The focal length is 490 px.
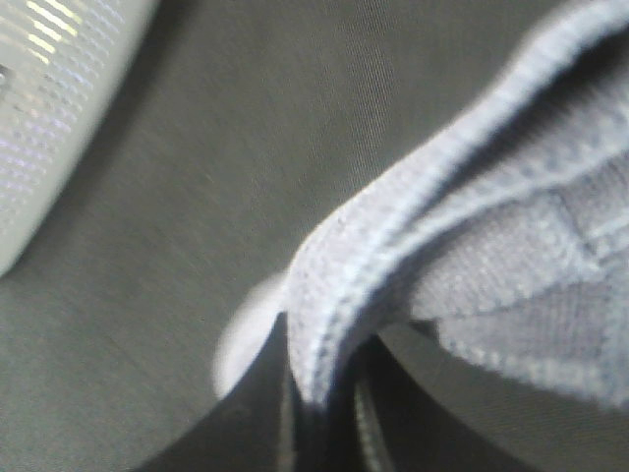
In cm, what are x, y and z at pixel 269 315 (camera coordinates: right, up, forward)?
(-2.9, -6.2, 31.8)

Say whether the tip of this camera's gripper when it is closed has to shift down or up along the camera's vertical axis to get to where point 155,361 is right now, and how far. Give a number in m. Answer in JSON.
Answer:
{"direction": "down", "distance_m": 0.070}

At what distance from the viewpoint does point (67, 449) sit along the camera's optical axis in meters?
0.37

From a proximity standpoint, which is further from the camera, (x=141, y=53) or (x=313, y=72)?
(x=141, y=53)

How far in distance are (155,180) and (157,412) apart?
0.555 feet

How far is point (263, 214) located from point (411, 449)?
0.915 ft

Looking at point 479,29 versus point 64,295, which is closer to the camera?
point 479,29

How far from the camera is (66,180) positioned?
41.7 centimetres

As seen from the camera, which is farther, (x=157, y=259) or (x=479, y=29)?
(x=157, y=259)

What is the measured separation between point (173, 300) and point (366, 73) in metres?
0.21

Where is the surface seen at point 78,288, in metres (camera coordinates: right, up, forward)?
(-0.187, -0.055, 0.392)

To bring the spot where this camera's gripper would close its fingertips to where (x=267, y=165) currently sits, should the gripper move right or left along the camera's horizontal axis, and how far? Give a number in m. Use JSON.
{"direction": "left", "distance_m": 0.033}

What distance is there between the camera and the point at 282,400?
0.08m

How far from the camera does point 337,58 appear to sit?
0.34m

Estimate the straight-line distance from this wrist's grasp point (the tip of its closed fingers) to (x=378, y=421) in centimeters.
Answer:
4.9

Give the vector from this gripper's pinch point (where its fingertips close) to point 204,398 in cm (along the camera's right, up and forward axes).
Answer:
(-7.3, -8.8, 20.7)

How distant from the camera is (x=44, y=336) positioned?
0.40 m

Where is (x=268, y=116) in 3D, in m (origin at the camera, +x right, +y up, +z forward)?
(-0.033, 0.073, 0.350)

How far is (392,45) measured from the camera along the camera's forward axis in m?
0.32

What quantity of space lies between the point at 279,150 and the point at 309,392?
0.27 metres

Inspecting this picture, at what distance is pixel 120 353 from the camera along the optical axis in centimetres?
36.5

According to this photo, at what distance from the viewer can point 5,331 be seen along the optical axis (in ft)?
1.35

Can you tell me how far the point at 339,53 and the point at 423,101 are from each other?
71mm

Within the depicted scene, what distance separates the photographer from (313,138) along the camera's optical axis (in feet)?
1.09

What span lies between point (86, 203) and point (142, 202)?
5.7 centimetres
